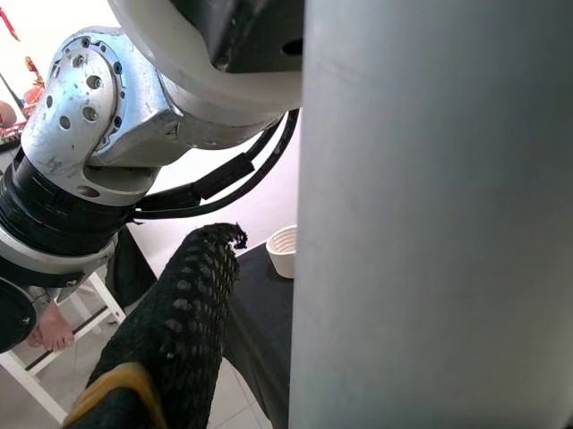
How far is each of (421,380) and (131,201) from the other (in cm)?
15.4

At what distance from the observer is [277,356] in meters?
0.349

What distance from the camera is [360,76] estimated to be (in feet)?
0.166

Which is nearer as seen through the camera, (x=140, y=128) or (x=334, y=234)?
(x=334, y=234)

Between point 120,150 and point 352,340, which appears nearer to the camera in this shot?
point 352,340

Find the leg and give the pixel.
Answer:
[56, 331]

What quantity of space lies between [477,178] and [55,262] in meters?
0.206

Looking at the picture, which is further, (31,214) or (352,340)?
(31,214)

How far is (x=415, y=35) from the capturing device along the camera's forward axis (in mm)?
47

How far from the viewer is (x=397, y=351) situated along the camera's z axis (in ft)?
0.201

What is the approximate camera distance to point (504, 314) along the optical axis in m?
0.056

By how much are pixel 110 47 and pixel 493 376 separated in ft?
0.502

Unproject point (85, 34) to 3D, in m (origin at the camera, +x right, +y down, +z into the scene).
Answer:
(-0.075, -0.066, 0.136)

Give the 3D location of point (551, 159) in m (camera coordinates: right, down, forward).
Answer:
(0.035, -0.007, 0.047)

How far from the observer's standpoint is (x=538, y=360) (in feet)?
0.200

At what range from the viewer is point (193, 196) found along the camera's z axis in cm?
20.1

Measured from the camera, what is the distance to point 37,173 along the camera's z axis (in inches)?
6.37

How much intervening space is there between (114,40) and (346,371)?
5.35 inches
